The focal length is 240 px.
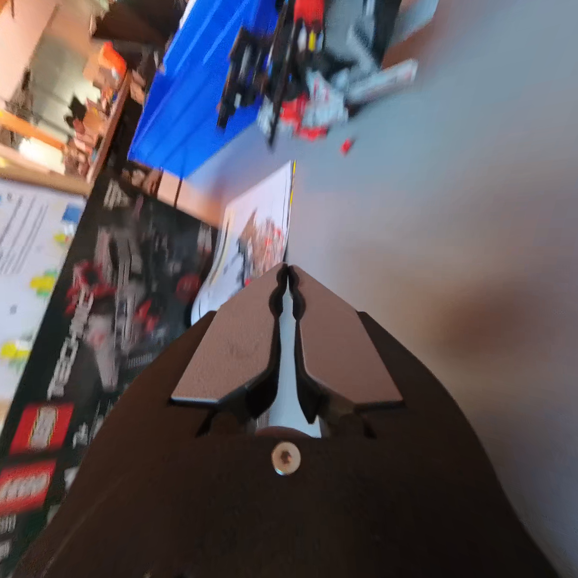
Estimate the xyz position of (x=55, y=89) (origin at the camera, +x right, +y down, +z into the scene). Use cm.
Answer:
(-421.4, -360.4, 438.3)

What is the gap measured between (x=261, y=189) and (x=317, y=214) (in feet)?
0.366

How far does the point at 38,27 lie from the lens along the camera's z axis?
4.207 metres

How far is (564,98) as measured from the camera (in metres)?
0.119

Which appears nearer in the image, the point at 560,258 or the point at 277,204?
the point at 560,258

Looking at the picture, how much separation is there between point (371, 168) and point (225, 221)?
0.212 metres

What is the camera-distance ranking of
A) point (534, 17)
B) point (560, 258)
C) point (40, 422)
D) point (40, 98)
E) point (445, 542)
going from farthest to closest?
1. point (40, 98)
2. point (40, 422)
3. point (534, 17)
4. point (560, 258)
5. point (445, 542)

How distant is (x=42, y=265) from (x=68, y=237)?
4.9 cm

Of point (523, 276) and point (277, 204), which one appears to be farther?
point (277, 204)

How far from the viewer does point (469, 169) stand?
140 millimetres

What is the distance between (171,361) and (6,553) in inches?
10.19

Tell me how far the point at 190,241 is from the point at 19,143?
715.5 centimetres

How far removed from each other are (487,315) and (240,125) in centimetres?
40.0

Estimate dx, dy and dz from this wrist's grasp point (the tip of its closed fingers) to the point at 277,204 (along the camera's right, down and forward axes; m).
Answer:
(-0.012, -0.075, 0.108)

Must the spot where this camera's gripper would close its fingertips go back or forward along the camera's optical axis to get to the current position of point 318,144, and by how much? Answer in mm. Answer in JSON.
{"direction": "forward", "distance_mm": 89}

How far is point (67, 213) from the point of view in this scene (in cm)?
35.6

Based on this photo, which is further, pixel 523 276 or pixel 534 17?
pixel 534 17

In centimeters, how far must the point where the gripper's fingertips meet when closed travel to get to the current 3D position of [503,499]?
12.6

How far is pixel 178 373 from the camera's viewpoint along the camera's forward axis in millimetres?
72

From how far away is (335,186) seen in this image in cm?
21.0

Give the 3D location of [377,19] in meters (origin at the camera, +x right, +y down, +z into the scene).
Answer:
(0.050, -0.153, 0.137)

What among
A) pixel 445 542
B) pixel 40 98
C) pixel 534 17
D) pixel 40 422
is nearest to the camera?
pixel 445 542

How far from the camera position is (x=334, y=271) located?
7.37 inches

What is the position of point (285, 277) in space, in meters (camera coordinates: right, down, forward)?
(-0.002, -0.006, 0.126)

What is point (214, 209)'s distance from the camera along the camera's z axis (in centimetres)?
37.4

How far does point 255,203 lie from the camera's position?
29.4 centimetres

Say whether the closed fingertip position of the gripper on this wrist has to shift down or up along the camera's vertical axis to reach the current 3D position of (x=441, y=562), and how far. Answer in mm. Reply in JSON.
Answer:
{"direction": "down", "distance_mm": 58}
